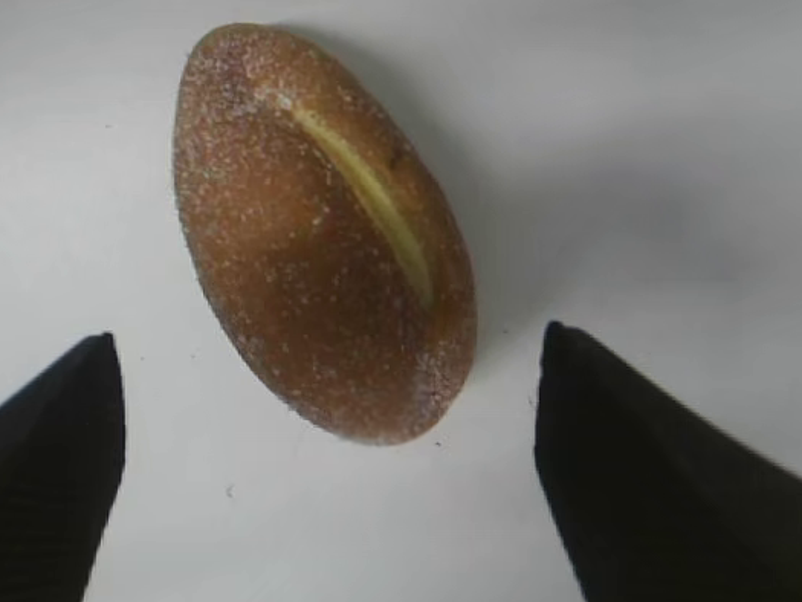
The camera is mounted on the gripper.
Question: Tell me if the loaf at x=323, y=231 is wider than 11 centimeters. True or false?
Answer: false

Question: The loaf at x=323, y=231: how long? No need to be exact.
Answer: 11 centimeters

